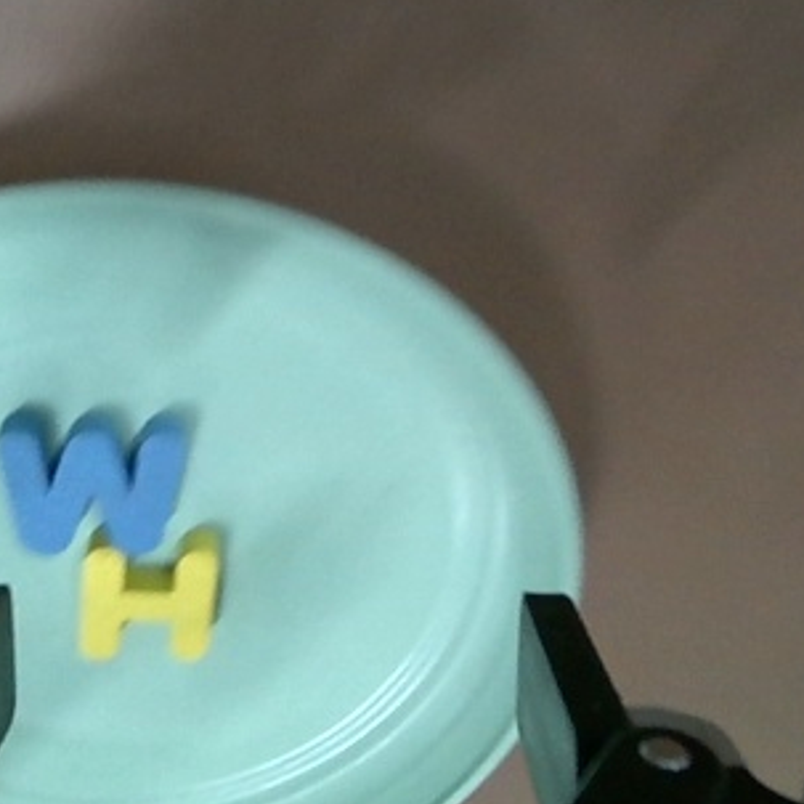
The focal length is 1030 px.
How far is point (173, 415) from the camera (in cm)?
22.1
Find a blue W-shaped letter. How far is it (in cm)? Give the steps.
Position in the image: (91, 473)
Edges: (5, 480), (180, 487)
Size in pixels = √((180 - 5)² + (487 - 480)²) = 175 px
Actual size ≈ 3.7 cm
Depth = focal length · actual size / size in pixels = 1030 · 3.7 / 175 = 21.8 cm
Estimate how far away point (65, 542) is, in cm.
22.2
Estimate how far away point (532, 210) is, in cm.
21.7
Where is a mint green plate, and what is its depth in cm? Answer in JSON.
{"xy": [351, 394], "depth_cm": 22.3}
